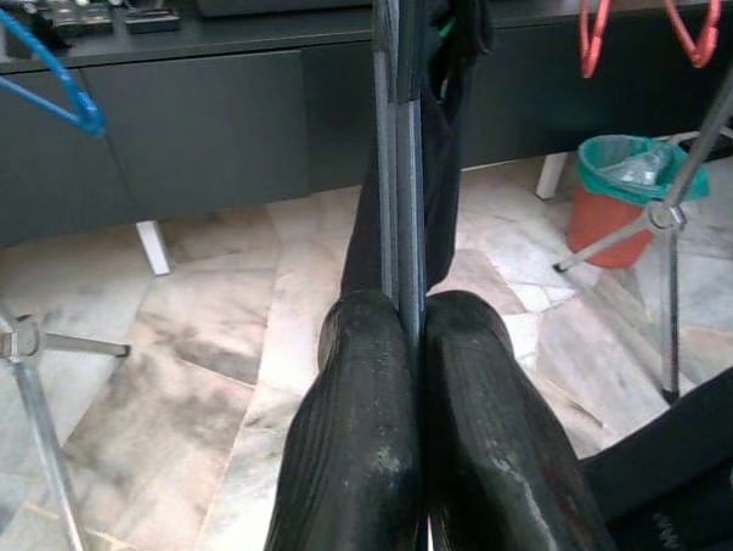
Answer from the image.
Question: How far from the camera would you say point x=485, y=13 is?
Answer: about 52 cm

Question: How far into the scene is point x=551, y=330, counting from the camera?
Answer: about 108 cm

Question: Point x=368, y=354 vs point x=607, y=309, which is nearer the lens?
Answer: point x=368, y=354

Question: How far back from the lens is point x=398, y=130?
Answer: about 9 cm

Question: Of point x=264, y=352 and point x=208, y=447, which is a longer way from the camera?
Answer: point x=264, y=352

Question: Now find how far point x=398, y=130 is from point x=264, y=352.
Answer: about 99 cm

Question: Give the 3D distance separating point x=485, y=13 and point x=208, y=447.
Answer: about 80 cm

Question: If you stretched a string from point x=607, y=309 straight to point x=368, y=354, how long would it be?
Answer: about 119 cm

